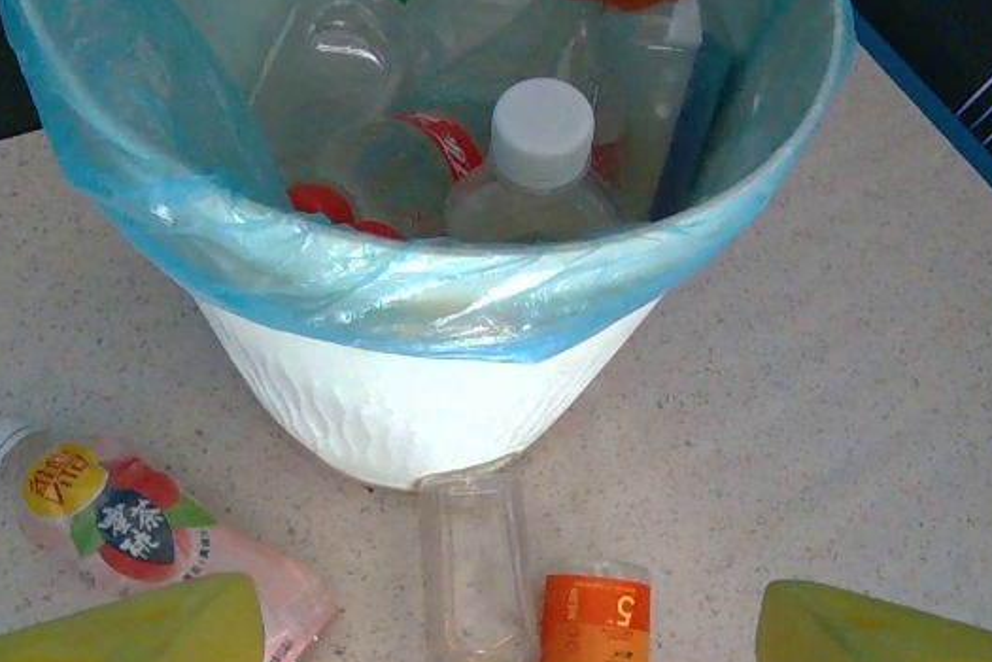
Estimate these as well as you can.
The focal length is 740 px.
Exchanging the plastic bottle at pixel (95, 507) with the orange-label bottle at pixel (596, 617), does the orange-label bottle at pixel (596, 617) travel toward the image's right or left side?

left

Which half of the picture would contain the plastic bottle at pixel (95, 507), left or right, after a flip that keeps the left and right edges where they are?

left

